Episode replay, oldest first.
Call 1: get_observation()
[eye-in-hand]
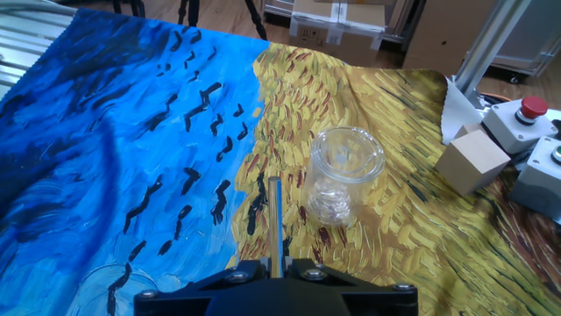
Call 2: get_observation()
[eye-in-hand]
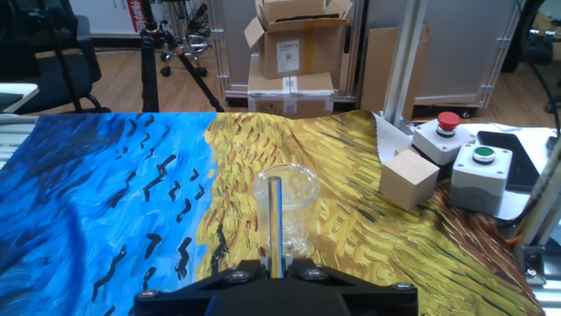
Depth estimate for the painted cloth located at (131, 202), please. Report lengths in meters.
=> 0.621 m.
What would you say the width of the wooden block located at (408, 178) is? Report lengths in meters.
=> 0.088 m.
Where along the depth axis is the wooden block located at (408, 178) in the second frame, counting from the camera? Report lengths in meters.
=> 0.576 m.
